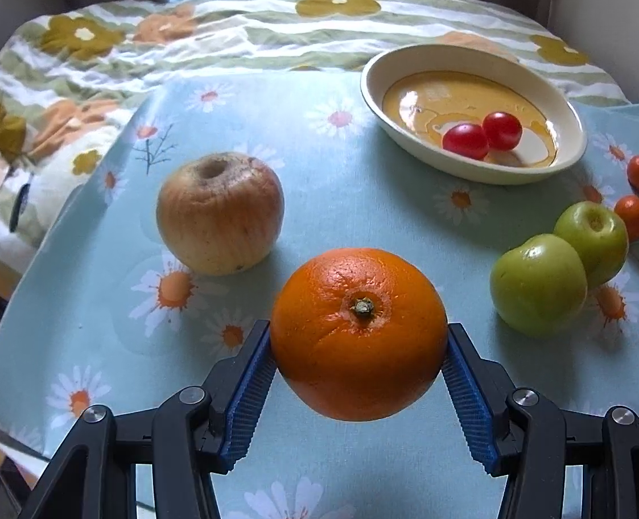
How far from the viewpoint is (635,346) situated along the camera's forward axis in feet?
0.507

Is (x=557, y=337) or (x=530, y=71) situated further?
(x=530, y=71)

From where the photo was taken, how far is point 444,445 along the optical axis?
5.80 inches

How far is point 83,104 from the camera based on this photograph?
70.3cm

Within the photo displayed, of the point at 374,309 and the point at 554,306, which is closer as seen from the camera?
the point at 374,309

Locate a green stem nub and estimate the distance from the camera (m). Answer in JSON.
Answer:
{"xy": [363, 307], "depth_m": 0.091}

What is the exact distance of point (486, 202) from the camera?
0.738 ft

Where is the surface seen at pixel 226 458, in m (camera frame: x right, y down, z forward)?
(-0.022, 0.044, 0.067)

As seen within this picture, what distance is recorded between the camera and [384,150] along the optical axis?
259mm

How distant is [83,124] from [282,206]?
76.4 cm

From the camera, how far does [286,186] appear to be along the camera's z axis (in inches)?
9.62

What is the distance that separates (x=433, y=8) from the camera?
84.2 centimetres

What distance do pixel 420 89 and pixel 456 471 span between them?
0.308m

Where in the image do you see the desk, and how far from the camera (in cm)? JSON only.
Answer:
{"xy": [305, 209], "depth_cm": 23.2}

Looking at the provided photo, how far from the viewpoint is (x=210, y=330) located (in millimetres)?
191

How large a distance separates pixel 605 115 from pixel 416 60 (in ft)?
0.803

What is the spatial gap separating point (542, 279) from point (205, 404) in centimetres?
15.0

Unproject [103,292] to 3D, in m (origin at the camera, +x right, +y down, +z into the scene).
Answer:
(-0.149, 0.025, 0.207)

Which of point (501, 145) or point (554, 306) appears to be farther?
point (501, 145)
